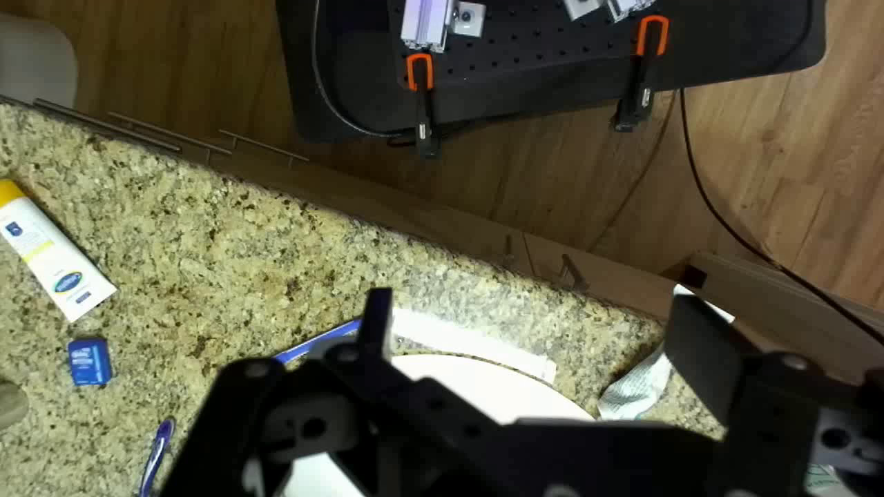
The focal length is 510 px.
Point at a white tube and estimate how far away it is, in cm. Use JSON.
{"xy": [78, 287], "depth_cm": 56.3}
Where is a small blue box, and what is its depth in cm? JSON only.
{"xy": [87, 349], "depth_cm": 57.2}
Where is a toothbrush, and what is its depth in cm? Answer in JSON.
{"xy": [167, 426], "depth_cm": 58.9}
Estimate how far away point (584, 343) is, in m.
0.52
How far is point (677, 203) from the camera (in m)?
1.36
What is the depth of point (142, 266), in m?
0.56
